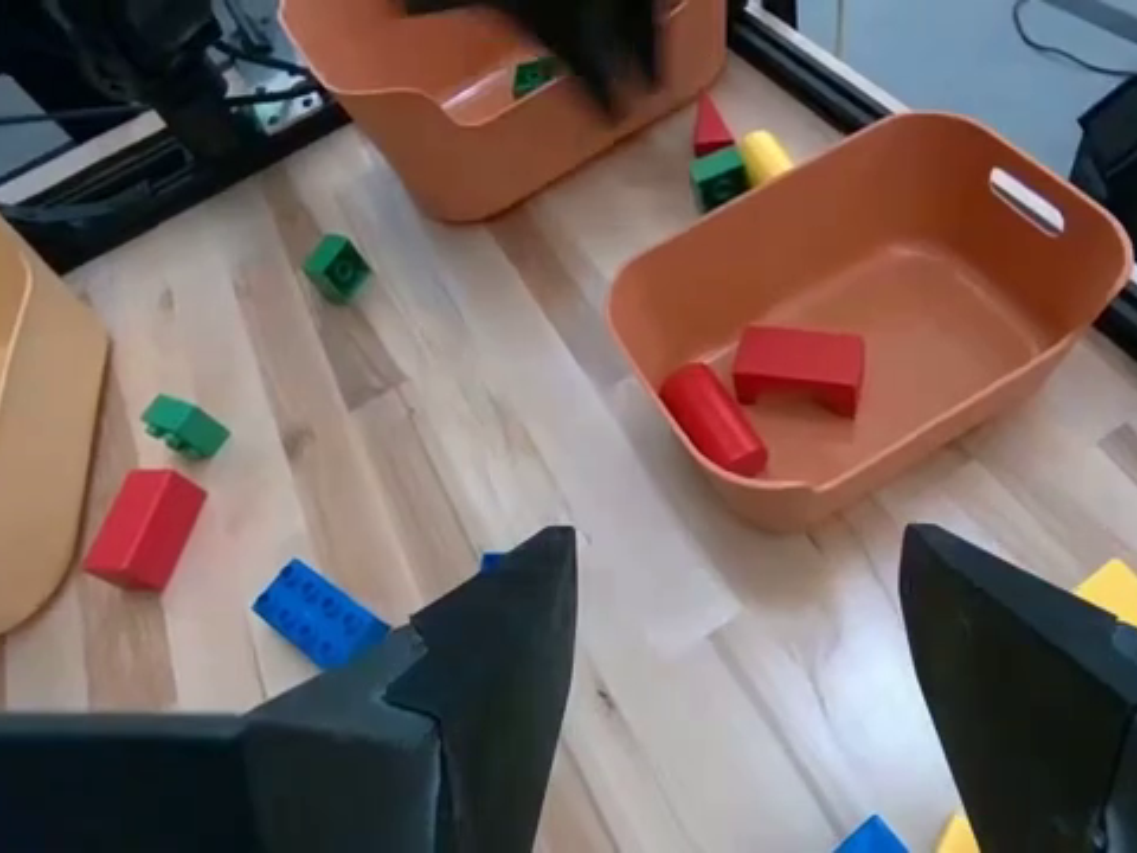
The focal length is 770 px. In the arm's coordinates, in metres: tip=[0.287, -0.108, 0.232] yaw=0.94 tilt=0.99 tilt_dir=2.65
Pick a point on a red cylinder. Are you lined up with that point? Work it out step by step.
Red cylinder: at (695, 399)
Going straight down, the gripper lands at: (817, 823)
Offset right in the image: about -0.037 m
Offset up in the image: about 0.183 m
Image right, in the arm's axes = (cos(yaw), sin(yaw)) = (cos(0.94), sin(0.94)) = (0.590, 0.808)
Image up, in the arm's axes = (-sin(yaw), cos(yaw)) = (-0.808, 0.590)
Move = offset right * image right + offset up * image up = -0.037 * (0.590, 0.808) + 0.183 * (-0.808, 0.590) = (-0.170, 0.078) m
Goal = tip + move = (0.287, -0.108) + (-0.170, 0.078) = (0.117, -0.030) m
Distance to move = sqrt((-0.170)^2 + 0.078^2) = 0.187 m
Lined up (within 0.02 m)? 0.187 >= 0.02, so no
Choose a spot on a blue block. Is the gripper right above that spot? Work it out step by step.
Blue block: at (302, 605)
Going straight down, the gripper lands at: (817, 823)
Offset right in the image: about -0.237 m
Offset up in the image: about 0.099 m
Image right, in the arm's axes = (cos(yaw), sin(yaw)) = (cos(0.94), sin(0.94)) = (0.590, 0.808)
Image up, in the arm's axes = (-sin(yaw), cos(yaw)) = (-0.808, 0.590)
Move = offset right * image right + offset up * image up = -0.237 * (0.590, 0.808) + 0.099 * (-0.808, 0.590) = (-0.220, -0.133) m
Goal = tip + move = (0.287, -0.108) + (-0.220, -0.133) = (0.067, -0.241) m
Distance to move = sqrt((-0.220)^2 + (-0.133)^2) = 0.257 m
Lined up (within 0.02 m)? 0.257 >= 0.02, so no
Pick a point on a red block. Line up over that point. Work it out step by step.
Red block: at (155, 512)
Going straight down, the gripper lands at: (817, 823)
Offset right in the image: about -0.336 m
Offset up in the image: about 0.155 m
Image right, in the arm's axes = (cos(yaw), sin(yaw)) = (cos(0.94), sin(0.94)) = (0.590, 0.808)
Image up, in the arm's axes = (-sin(yaw), cos(yaw)) = (-0.808, 0.590)
Move = offset right * image right + offset up * image up = -0.336 * (0.590, 0.808) + 0.155 * (-0.808, 0.590) = (-0.323, -0.180) m
Goal = tip + move = (0.287, -0.108) + (-0.323, -0.180) = (-0.036, -0.288) m
Distance to move = sqrt((-0.323)^2 + (-0.180)^2) = 0.370 m
Lined up already (within 0.02 m)? 0.370 >= 0.02, so no
